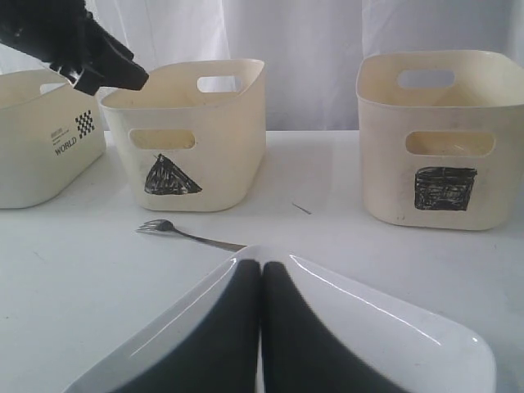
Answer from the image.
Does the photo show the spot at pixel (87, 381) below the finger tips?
Yes
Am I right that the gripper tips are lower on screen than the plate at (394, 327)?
No
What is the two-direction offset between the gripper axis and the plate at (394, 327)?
0.111 m right, 0.156 m down
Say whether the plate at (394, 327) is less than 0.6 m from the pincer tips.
Yes
